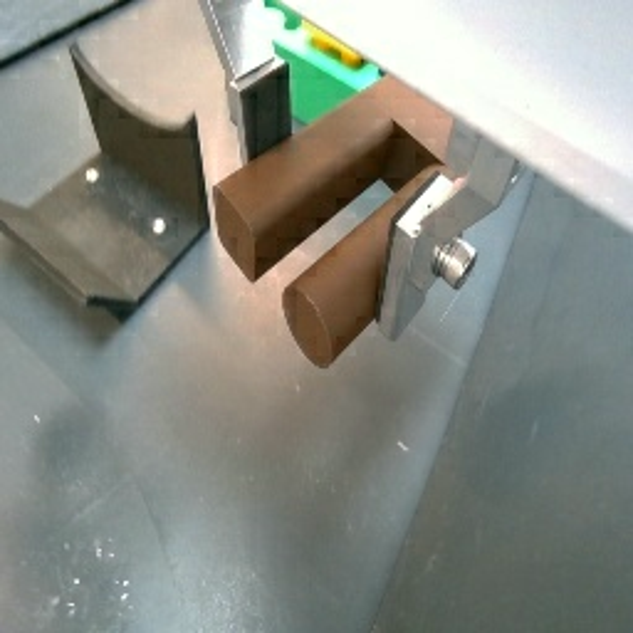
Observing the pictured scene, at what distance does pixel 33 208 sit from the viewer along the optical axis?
0.297 m

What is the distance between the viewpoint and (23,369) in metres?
0.242

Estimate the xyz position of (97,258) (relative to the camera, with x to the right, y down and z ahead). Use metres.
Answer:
(-0.153, -0.032, 0.278)

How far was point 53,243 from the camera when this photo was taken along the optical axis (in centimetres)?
26.3

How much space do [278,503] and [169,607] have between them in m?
0.065

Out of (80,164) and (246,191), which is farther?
(80,164)

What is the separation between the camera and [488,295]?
0.295 meters

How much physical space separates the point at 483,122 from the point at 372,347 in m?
0.203

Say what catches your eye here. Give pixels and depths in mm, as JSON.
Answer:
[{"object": "grey floor", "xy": [223, 495], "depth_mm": 215}, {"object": "board", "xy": [330, 70], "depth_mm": 336}]

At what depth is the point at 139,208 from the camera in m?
0.303

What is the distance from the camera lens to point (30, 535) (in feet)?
0.654

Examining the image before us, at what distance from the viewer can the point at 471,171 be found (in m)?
0.097

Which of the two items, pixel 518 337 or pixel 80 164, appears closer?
pixel 518 337

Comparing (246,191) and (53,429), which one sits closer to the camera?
(246,191)

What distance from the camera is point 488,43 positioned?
2.46 inches

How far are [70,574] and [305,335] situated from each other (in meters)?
0.161

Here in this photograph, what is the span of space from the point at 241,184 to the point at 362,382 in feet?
0.471

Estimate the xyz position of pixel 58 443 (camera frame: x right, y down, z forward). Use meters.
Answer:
(-0.145, 0.055, 0.222)
